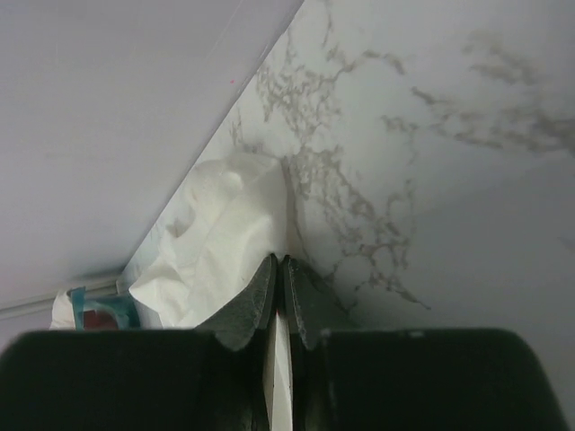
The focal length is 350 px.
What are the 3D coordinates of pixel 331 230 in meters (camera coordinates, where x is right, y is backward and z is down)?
(0.017, -0.128, 0.005)

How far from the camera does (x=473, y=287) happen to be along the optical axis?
0.283 ft

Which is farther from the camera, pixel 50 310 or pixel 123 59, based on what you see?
pixel 50 310

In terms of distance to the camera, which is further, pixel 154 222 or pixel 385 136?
pixel 154 222

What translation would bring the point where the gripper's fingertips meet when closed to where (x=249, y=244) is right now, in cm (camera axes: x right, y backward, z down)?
(-1.5, -1.0, -0.8)

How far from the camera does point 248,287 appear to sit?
110mm

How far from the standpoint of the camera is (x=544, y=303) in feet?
0.24

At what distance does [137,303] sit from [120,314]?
0.132ft

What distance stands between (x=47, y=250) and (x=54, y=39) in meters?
0.33

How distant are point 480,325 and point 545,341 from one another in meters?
0.06

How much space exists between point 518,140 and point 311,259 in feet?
0.28

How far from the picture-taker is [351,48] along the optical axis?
0.357 ft

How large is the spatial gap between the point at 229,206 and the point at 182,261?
92mm

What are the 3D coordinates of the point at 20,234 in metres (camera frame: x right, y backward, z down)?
(-0.231, -0.303, 0.016)

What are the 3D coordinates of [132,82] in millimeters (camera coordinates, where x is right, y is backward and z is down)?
(-65, -148, -57)

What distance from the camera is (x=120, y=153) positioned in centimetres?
20.6

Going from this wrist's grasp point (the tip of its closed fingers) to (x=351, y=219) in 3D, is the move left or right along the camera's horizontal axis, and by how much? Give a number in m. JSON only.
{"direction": "right", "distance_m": 0.024}

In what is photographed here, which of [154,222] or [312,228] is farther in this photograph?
[154,222]

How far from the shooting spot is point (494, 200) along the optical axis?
0.08m

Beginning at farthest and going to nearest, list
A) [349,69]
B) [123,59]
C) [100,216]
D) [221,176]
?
[100,216] → [221,176] → [123,59] → [349,69]

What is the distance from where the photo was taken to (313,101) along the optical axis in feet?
0.42

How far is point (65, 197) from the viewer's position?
0.819 feet

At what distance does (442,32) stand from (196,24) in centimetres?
8.6

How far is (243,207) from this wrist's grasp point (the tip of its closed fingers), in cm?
3.2

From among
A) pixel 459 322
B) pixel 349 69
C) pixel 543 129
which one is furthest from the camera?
pixel 349 69

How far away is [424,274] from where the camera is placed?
3.84 inches

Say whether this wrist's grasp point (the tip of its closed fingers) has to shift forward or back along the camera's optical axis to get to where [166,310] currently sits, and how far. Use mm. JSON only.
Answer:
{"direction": "forward", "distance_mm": 108}
